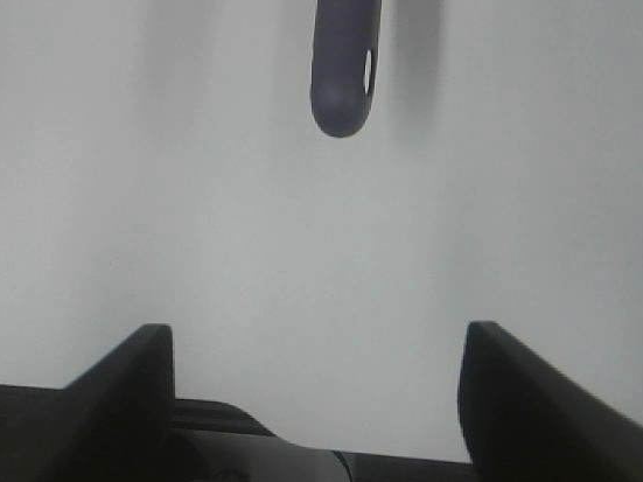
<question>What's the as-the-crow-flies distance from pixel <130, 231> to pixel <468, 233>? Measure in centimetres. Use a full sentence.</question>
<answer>The direct distance between pixel <130, 231> and pixel <468, 233> works out to 22.6 centimetres.</answer>
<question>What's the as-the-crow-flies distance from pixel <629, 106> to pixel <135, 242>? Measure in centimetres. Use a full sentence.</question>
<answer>The direct distance between pixel <629, 106> and pixel <135, 242> works out to 32.7 centimetres.</answer>
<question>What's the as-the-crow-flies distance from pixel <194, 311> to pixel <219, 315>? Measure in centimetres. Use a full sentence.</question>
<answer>The direct distance between pixel <194, 311> and pixel <219, 315> works out to 1.8 centimetres.</answer>
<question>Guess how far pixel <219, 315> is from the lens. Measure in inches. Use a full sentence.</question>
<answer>The distance from the camera to pixel <219, 315> is 15.4 inches.</answer>
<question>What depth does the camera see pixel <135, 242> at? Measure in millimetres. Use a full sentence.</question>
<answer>The estimated depth of pixel <135, 242> from the camera is 400 millimetres.</answer>
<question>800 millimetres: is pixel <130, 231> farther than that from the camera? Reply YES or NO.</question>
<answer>NO</answer>
